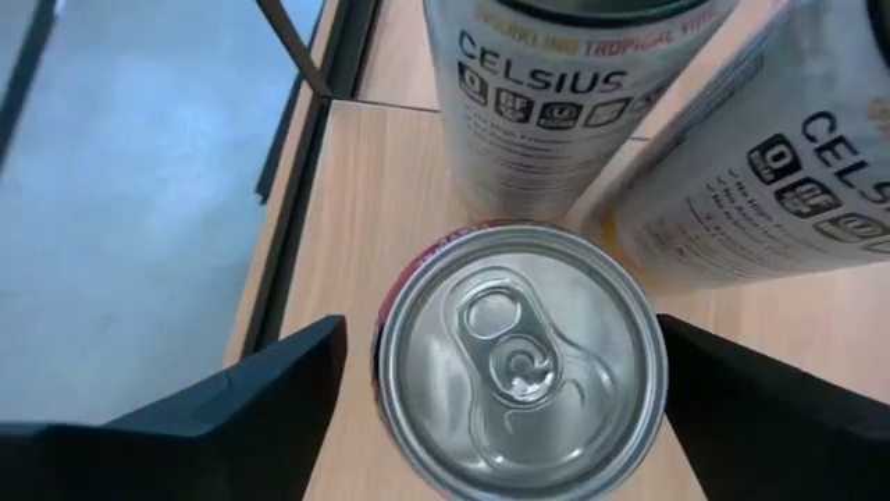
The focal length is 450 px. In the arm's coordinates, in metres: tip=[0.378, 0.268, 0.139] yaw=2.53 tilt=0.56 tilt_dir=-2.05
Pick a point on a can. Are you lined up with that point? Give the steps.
Can: pixel (520, 363)
Spot straight below the gripper: (490, 333)
Offset right in the picture ≈ 0.005 m
Offset up in the picture ≈ -0.007 m
Picture right, in the arm's axes = (cos(yaw), sin(yaw)) = (cos(2.53), sin(2.53)) = (-0.819, 0.574)
Picture up, in the arm's axes = (-sin(yaw), cos(yaw)) = (-0.574, -0.819)
Move = offset right × picture right + offset up × picture up = 0.005 × (-0.819, 0.574) + (-0.007) × (-0.574, -0.819) = (0.000, 0.009) m
Target = tip + move = (0.378, 0.268) + (0.000, 0.009) = (0.378, 0.277) m
Distance to move = √(0.000² + 0.009²) = 0.009 m
Lined up (within 0.02 m)? 0.009 < 0.02, so yes
